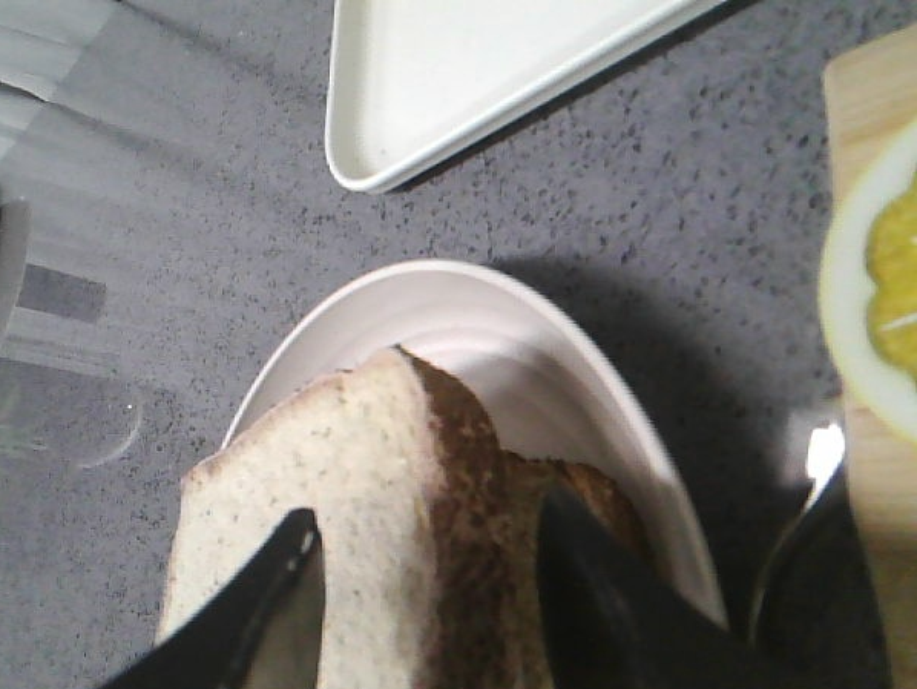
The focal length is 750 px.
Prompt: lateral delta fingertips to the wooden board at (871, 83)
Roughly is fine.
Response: About 7 cm to the right.

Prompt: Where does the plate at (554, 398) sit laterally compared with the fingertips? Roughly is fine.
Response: Close to 3 cm to the right.

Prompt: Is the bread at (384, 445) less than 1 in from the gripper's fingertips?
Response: No.

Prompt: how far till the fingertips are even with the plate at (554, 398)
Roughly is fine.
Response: 6 cm more.

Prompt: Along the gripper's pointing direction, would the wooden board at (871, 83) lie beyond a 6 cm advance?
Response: No.

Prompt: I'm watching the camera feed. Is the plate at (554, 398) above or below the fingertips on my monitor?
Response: In the picture, the plate at (554, 398) is above the fingertips.

